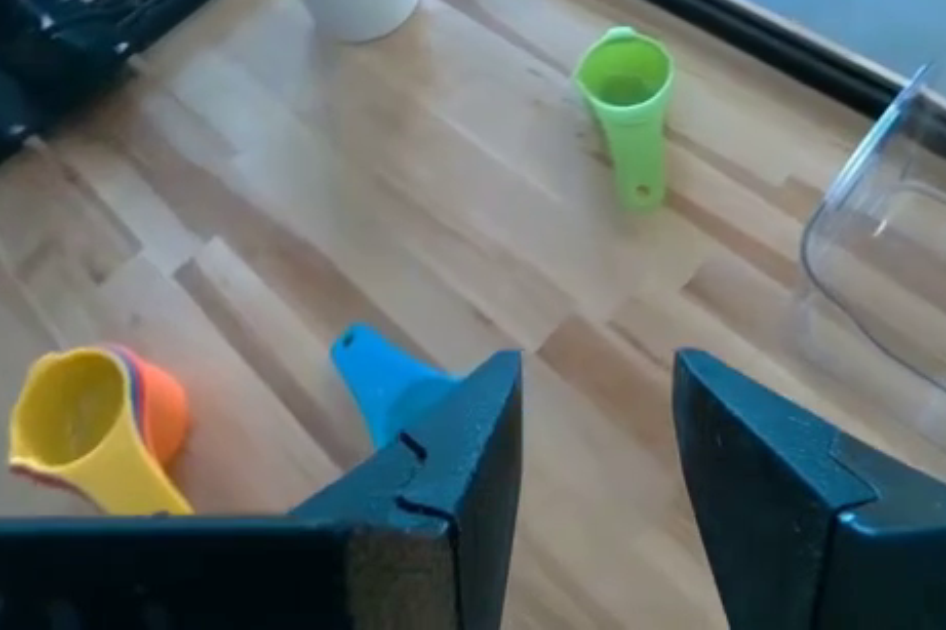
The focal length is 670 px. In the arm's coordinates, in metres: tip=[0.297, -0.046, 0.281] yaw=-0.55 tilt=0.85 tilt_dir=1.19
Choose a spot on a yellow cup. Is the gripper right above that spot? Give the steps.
Yellow cup: at (99, 417)
Spot straight below the gripper: (661, 532)
Gap right in the picture ≈ -0.333 m
Gap up in the picture ≈ 0.065 m
Picture right, in the arm's axes = (cos(yaw), sin(yaw)) = (cos(-0.55), sin(-0.55)) = (0.853, -0.523)
Picture up, in the arm's axes = (-sin(yaw), cos(yaw)) = (0.523, 0.853)
Move = gap right · picture right + gap up · picture up = -0.333 · (0.853, -0.523) + 0.065 · (0.523, 0.853) = (-0.250, 0.230) m
Target = tip + move = (0.297, -0.046) + (-0.250, 0.230) = (0.047, 0.184) m
Length of the move = √((-0.250)² + 0.230²) = 0.340 m
Lined up (within 0.02 m)? 0.340 ≥ 0.02, so no
